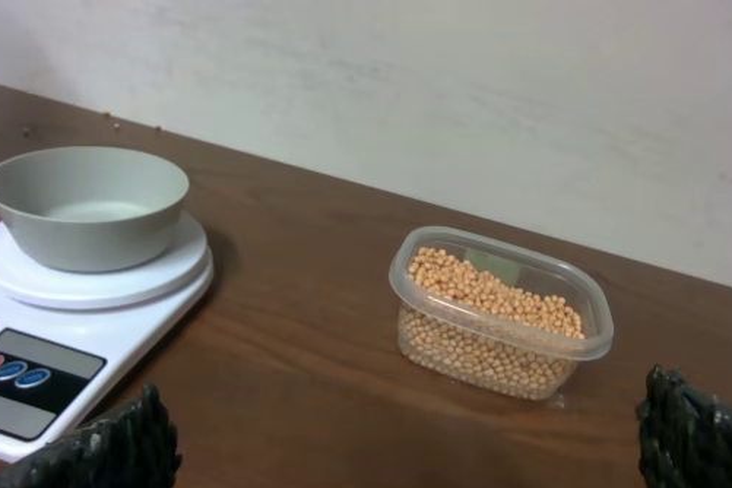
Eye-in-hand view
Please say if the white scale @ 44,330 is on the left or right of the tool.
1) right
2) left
2
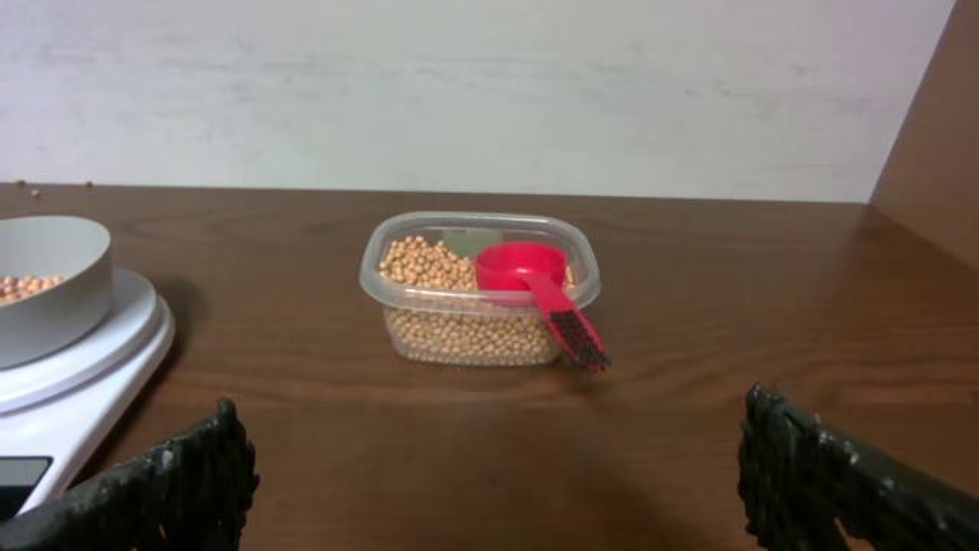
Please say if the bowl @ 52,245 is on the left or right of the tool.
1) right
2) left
2
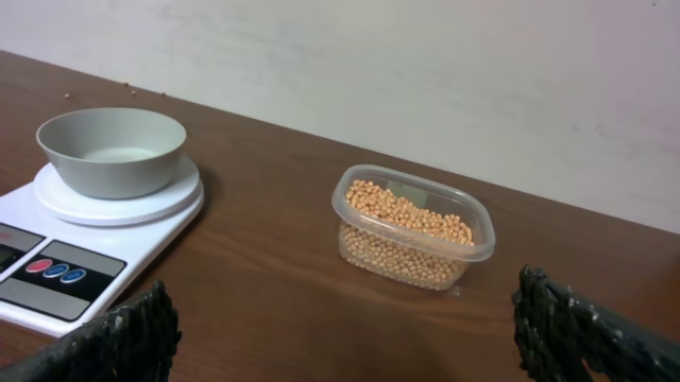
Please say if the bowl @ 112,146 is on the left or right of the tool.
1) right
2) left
2
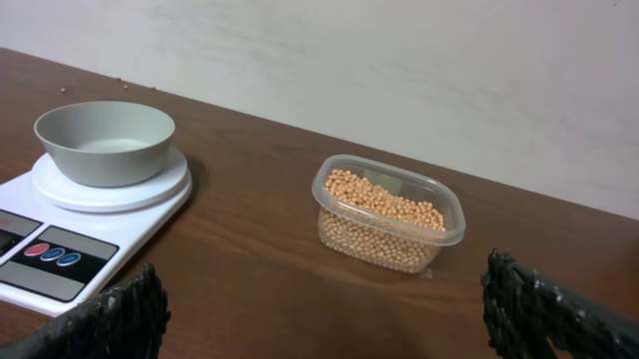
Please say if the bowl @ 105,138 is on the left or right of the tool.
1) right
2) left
2
